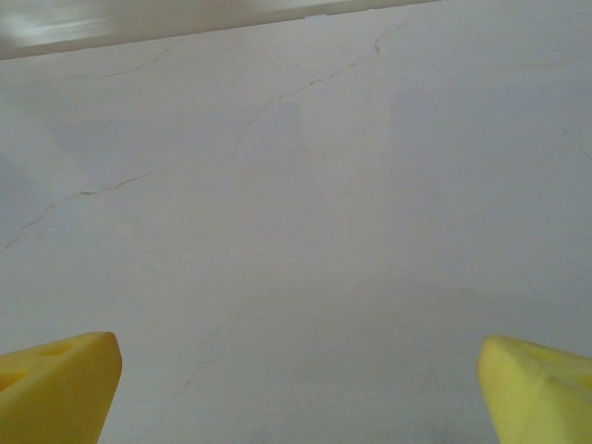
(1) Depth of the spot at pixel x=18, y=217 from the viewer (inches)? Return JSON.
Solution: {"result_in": 9.9}
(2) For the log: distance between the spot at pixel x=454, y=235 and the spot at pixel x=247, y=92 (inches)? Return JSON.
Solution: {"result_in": 7.9}
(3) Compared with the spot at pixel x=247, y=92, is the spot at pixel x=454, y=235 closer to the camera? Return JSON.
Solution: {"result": true}
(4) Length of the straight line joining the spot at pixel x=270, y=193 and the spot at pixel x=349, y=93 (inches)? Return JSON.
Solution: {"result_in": 4.3}
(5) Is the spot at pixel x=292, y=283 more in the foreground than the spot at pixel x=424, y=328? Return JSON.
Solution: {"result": false}
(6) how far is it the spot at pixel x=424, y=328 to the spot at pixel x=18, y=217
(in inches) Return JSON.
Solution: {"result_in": 10.6}
